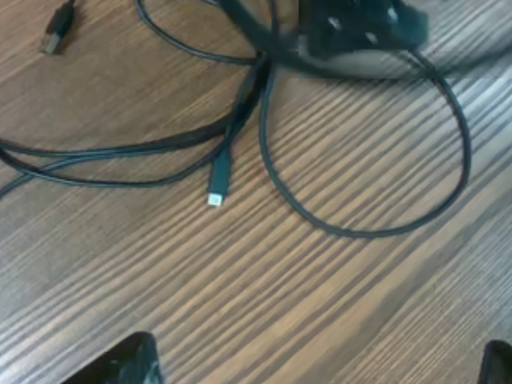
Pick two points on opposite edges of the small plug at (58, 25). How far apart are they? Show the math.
Physical size ≈ 3.4 cm
Opposite edges: (45, 53), (69, 4)
Size in pixels = √((69 - 45)² + (53 - 4)²) = 55 px
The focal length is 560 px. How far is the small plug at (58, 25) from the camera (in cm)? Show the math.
Depth = focal length × physical size / size in pixels = 560 × 3.4 / 55 = 34.6 cm
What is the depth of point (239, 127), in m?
0.36
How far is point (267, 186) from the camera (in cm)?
35.5
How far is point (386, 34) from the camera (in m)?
0.28
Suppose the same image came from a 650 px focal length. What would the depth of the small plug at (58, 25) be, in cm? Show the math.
Depth = focal length × physical size / size in pixels = 650 × 3.4 / 55 = 40.2 cm
